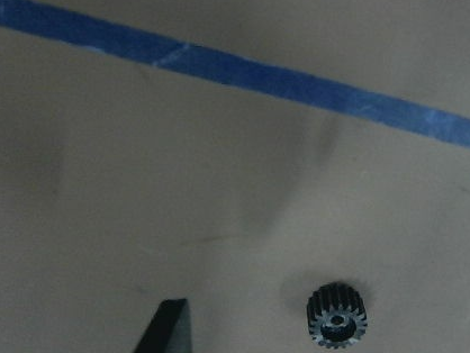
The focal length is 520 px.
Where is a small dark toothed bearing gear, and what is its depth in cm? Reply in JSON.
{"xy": [336, 309], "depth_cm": 18.7}
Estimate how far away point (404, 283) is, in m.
0.198
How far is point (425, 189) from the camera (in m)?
0.181
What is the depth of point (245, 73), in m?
0.159
